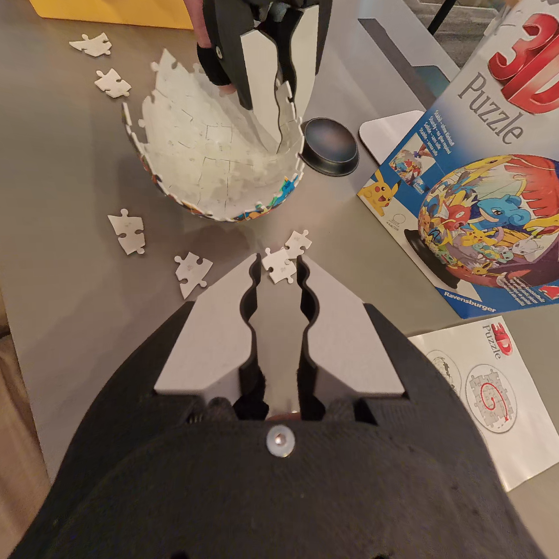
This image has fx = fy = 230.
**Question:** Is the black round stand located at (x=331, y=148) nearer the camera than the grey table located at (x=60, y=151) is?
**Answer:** Nope.

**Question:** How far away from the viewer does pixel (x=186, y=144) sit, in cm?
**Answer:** Roughly 21.1 centimeters.

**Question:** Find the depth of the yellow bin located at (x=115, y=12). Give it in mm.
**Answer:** Roughly 271 millimeters.

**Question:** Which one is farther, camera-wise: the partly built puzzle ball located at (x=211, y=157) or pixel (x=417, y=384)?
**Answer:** The partly built puzzle ball located at (x=211, y=157).

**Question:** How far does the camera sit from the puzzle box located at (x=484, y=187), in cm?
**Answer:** Roughly 19.1 centimeters.

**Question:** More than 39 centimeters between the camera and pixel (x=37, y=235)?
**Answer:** Nope.

